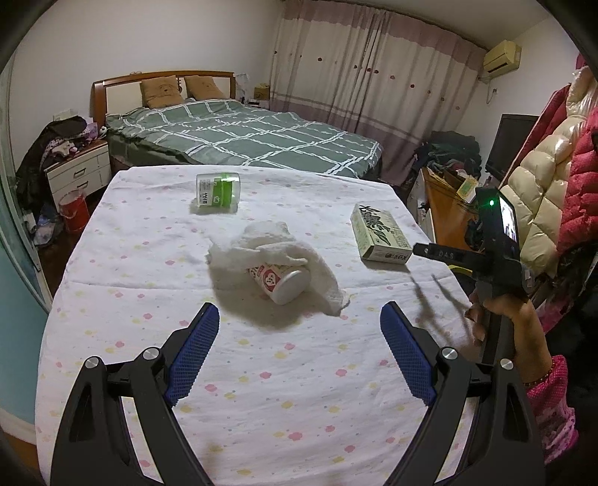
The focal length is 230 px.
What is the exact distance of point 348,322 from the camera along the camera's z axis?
24.5cm

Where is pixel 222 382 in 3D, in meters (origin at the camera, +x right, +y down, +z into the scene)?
(-0.064, 0.118, 0.167)

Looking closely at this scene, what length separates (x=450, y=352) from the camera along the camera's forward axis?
0.069 meters

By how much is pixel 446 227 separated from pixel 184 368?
1210mm

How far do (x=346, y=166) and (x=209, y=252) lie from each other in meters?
1.059

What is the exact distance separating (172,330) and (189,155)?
1.089 metres

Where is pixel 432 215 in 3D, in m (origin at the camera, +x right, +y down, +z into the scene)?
(0.738, -0.167, 1.087)

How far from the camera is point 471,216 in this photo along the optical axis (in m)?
1.245

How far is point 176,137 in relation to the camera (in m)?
1.171

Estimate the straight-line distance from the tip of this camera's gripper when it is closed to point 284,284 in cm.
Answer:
9.1

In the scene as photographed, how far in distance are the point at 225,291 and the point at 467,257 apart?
0.273m

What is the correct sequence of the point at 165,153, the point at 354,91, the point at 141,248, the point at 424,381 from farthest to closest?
the point at 354,91 → the point at 165,153 → the point at 141,248 → the point at 424,381

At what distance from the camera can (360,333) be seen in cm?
23.6

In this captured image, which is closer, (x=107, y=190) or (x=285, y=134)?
(x=107, y=190)

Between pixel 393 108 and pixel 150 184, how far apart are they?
314.0 cm

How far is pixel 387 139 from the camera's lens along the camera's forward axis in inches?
106.00

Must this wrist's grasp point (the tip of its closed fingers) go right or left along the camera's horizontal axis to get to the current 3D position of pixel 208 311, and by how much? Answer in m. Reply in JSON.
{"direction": "left", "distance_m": 0.044}

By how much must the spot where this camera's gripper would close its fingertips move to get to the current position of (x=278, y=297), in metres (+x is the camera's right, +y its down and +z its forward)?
(-0.018, 0.016, 0.097)

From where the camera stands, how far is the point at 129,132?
47.29 inches

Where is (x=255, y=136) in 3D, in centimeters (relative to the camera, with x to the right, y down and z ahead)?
(-27.6, -73.9, 140.6)

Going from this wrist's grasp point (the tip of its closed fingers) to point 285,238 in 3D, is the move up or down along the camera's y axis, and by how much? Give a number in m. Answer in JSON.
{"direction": "up", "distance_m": 0.043}

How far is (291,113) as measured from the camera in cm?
225.6

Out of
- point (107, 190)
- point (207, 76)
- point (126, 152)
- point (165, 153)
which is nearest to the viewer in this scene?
point (107, 190)

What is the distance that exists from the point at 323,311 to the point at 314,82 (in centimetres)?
345.5

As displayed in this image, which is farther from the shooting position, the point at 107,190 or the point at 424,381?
the point at 107,190

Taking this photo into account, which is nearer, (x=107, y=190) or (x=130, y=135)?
(x=107, y=190)

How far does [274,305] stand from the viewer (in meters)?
0.244
